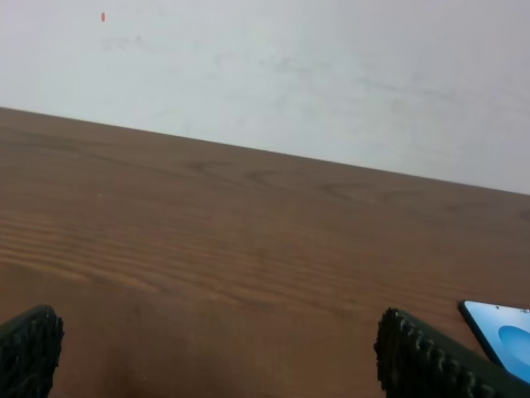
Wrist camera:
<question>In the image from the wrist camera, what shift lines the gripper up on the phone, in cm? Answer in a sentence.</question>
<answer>The alignment correction needed for the phone in the end effector's frame is 26.7 cm to the right and 18.5 cm down.</answer>
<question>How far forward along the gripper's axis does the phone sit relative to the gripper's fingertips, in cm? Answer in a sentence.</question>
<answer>The phone lies ahead of the gripper tips, along the gripper axis, by 15.7 cm.</answer>
